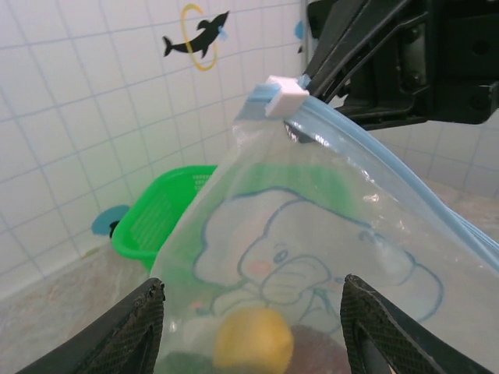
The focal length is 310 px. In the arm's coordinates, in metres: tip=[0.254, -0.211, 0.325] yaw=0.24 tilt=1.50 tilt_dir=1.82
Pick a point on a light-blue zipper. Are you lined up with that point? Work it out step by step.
Light-blue zipper: at (321, 122)
Spot straight below the gripper: below the image
Offset right in the image ≈ 0.030 m
Offset up in the image ≈ 0.047 m
Image right, in the arm's axes = (cos(yaw), sin(yaw)) = (cos(0.24), sin(0.24)) = (0.971, 0.238)
Image up, in the arm's axes = (-sin(yaw), cos(yaw)) = (-0.238, 0.971)
Move = offset right × image right + offset up × image up = 0.030 × (0.971, 0.238) + 0.047 × (-0.238, 0.971) = (0.018, 0.053) m
Target = tip + move = (0.254, -0.211) + (0.018, 0.053) = (0.272, -0.158) m
Distance to move = √(0.018² + 0.053²) = 0.056 m
Lined up (within 0.02 m)? 0.056 ≥ 0.02, so no
